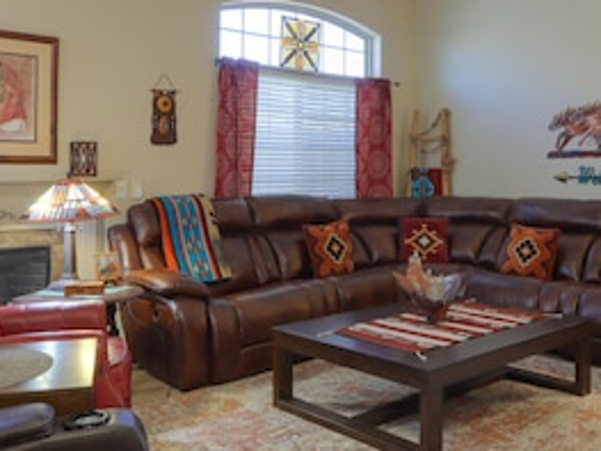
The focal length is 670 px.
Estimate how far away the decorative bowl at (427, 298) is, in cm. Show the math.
Edges: (398, 287), (463, 287)
Actual size ≈ 33.2 cm
Apparent size = 463 - 398 = 65 px
Depth = focal length × actual size / apparent size = 670 × 33.2 / 65 = 342.2 cm
